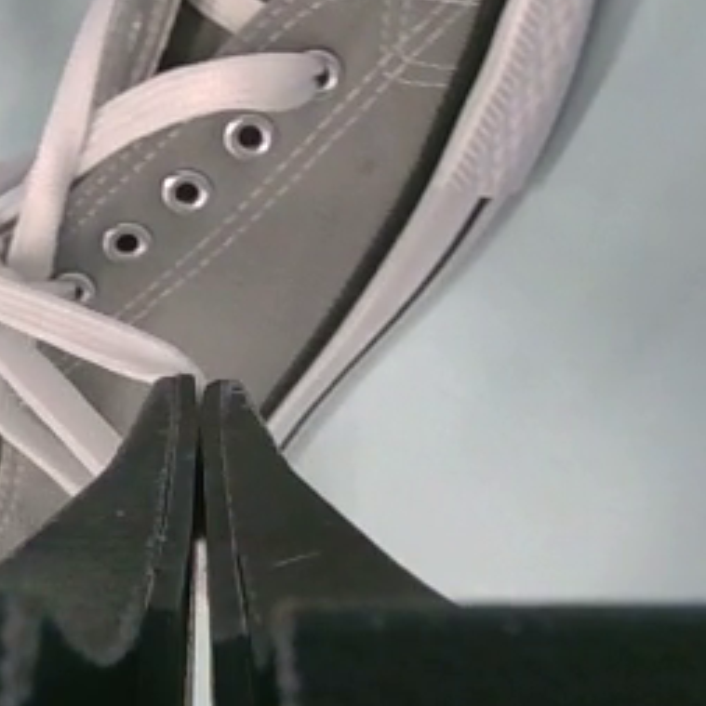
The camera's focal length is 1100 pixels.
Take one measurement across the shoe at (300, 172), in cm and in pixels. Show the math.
Physical size: about 8.5 cm
Opposite edges: (91, 10), (434, 277)
Size in the image = sqrt((434 - 91)^2 + (277 - 10)^2) = 435 px
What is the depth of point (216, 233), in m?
0.21
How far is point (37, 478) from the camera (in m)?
0.24
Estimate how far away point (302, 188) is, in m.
0.20
